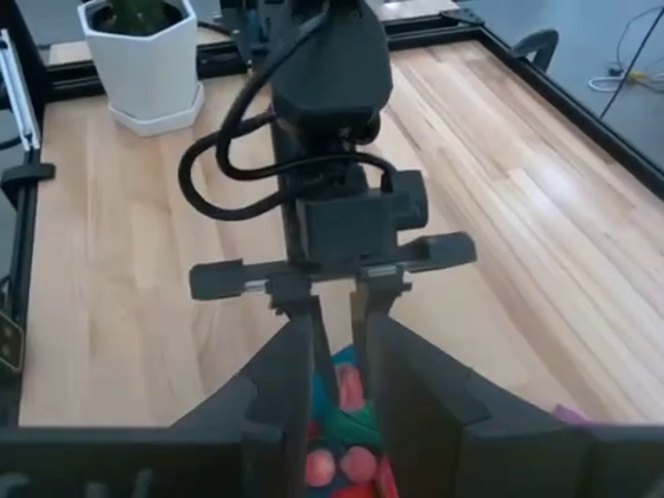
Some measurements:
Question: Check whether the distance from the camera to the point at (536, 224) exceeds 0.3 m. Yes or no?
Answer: yes

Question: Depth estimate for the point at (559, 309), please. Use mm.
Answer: Roughly 458 mm.

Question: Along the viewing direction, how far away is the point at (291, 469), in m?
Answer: Close to 0.068 m.

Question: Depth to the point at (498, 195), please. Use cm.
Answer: Close to 55.8 cm.

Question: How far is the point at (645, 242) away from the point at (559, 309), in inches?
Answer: ~6.2 in

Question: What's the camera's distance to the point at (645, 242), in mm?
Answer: About 523 mm from the camera.

